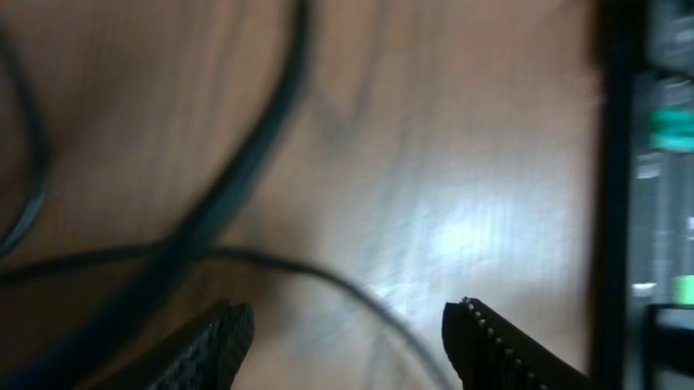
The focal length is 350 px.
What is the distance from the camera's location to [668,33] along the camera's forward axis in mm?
209

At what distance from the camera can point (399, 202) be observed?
182 millimetres

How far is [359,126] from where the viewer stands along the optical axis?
0.178 metres

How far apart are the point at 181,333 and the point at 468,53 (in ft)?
0.643

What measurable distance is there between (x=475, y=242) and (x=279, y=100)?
0.417 feet

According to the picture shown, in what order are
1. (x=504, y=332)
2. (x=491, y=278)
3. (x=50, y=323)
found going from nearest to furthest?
(x=504, y=332), (x=50, y=323), (x=491, y=278)

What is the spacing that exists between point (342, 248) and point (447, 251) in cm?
5.8

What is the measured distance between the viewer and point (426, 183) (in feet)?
0.612

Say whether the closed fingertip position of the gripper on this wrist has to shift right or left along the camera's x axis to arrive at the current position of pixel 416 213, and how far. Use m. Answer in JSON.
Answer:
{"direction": "right", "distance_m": 0.036}

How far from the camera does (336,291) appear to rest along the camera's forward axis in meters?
0.170

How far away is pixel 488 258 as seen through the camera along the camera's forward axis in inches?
7.65

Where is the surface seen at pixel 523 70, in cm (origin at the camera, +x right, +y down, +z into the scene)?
(10.4, -7.4, 20.9)

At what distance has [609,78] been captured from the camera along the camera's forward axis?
0.734 ft

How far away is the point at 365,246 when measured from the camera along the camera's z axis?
17.5cm

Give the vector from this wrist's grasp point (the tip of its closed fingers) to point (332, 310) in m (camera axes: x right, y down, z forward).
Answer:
(-0.007, 0.022, 0.074)

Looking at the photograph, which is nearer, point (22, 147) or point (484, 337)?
point (484, 337)

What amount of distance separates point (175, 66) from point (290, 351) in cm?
14.0

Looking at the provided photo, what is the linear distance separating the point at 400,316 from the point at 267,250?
7.5 centimetres

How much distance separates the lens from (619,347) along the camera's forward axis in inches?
7.89

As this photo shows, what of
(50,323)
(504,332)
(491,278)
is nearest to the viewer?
(504,332)

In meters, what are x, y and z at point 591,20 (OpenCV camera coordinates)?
(0.157, -0.114, 0.227)

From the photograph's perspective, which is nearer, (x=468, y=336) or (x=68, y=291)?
(x=468, y=336)

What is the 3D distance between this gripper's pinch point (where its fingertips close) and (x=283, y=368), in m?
0.086

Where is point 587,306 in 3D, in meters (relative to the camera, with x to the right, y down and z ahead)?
(0.144, 0.067, 0.211)

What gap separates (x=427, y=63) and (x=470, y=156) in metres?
0.056

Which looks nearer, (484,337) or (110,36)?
(484,337)

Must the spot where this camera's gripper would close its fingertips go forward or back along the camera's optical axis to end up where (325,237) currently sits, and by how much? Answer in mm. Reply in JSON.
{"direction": "forward", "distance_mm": 75}
